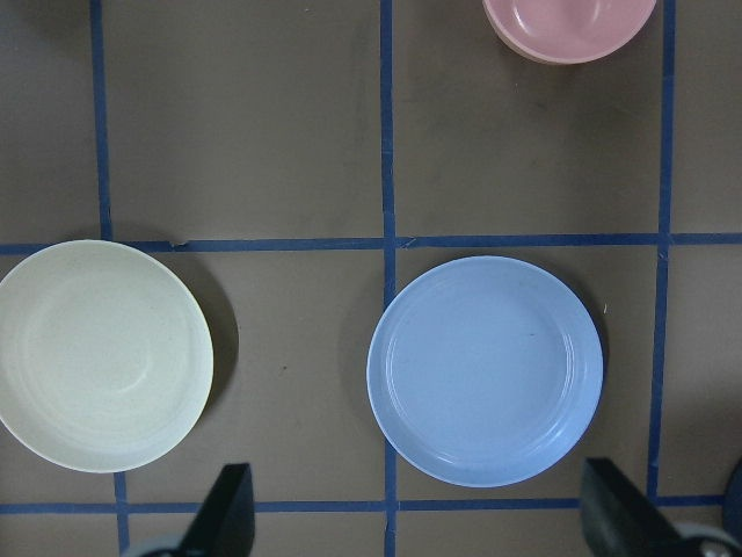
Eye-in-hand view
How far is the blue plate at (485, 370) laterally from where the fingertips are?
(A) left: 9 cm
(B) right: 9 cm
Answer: B
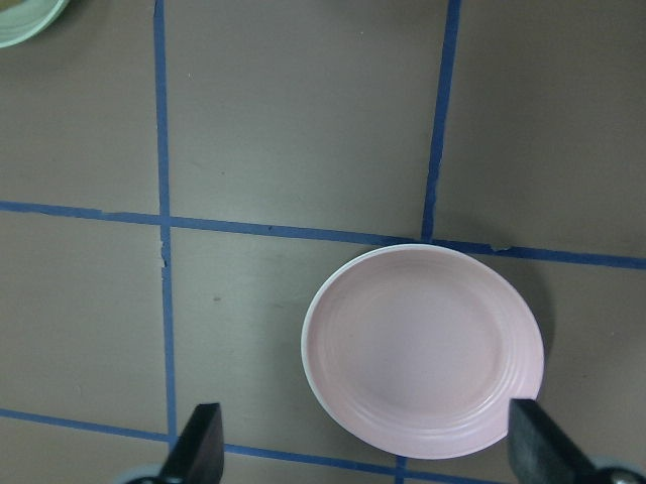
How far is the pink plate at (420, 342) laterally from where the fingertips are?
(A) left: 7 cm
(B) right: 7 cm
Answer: B
